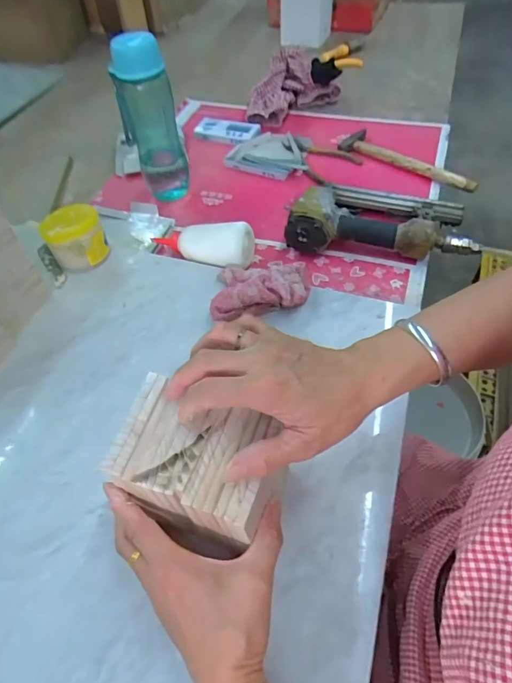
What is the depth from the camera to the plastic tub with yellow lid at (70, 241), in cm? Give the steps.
Edge pixels: (62, 206), (85, 270)
Real size across the view ≈ 9.6 cm
Size in the image = √((85 − 62)² + (270 − 206)²) = 68 px
Focal length ≈ 430 px
Distance = focal length × real size / size in the image = 430 × 9.6 / 68 = 60.7 cm
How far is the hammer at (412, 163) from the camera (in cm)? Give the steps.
Edge pixels: (341, 139), (477, 185)
Real size across the view ≈ 24.6 cm
Size in the image = √((477 − 341)² + (185 − 139)²) = 144 px
Distance = focal length × real size / size in the image = 430 × 24.6 / 144 = 73.5 cm
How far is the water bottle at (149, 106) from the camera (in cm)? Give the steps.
Edge pixels: (128, 31), (169, 202)
Real size across the view ≈ 27.3 cm
Size in the image = √((169 − 128)² + (202 − 31)²) = 176 px
Distance = focal length × real size / size in the image = 430 × 27.3 / 176 = 66.7 cm
